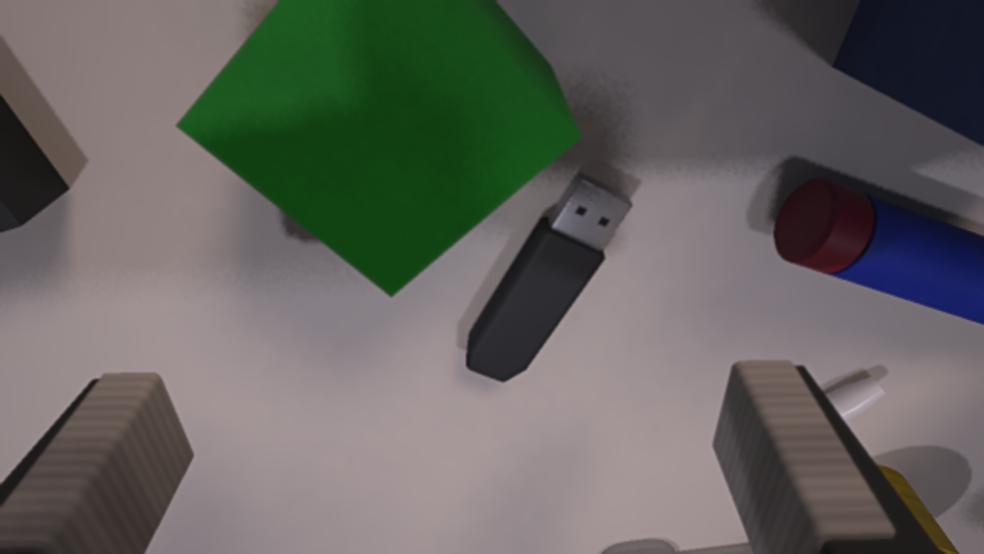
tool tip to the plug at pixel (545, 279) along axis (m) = 0.038
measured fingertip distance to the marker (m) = 0.086
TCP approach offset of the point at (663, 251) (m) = 0.046
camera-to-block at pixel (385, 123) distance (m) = 0.079
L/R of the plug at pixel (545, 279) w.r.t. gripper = right
